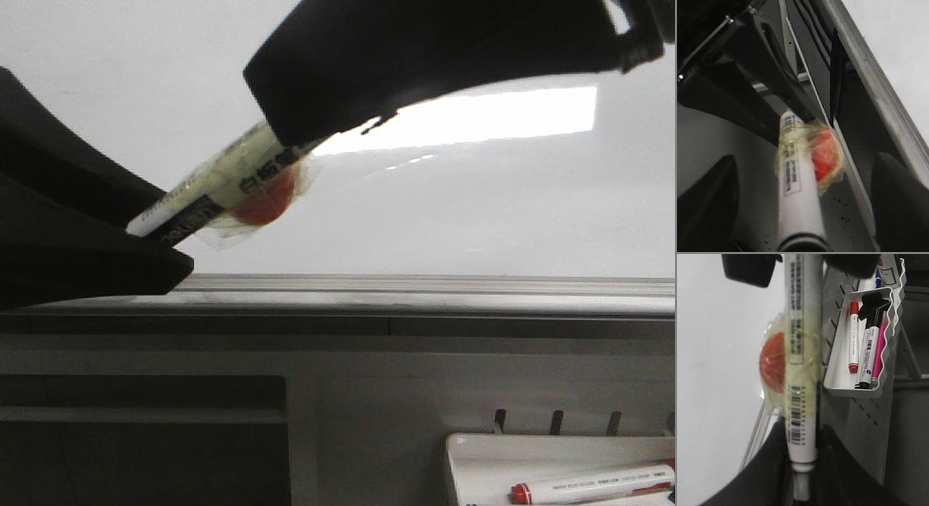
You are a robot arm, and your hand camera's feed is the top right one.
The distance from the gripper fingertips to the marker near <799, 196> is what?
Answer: 10 mm
